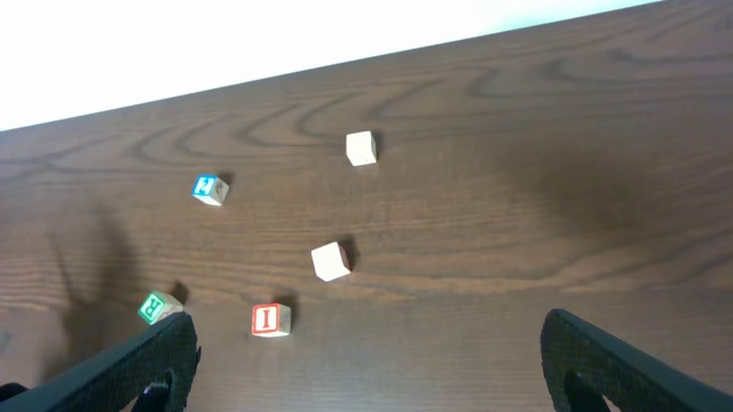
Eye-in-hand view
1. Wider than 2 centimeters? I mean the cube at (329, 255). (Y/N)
Y
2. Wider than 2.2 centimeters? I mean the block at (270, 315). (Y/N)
Y
